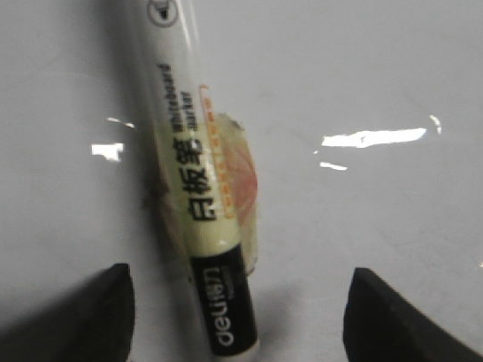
Aiming the end effector at the marker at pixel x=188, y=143 requires, in the camera image, a move up.
For alignment with the marker, the direction of travel is left.
